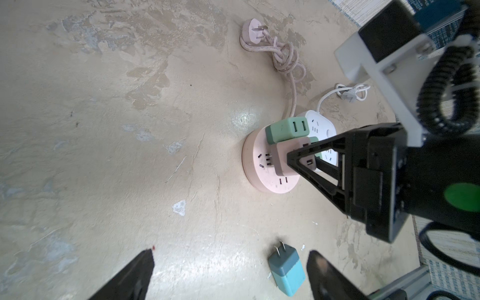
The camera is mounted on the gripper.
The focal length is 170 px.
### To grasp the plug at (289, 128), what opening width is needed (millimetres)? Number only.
25

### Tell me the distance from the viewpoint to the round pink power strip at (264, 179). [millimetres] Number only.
237

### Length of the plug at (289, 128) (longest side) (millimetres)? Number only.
56

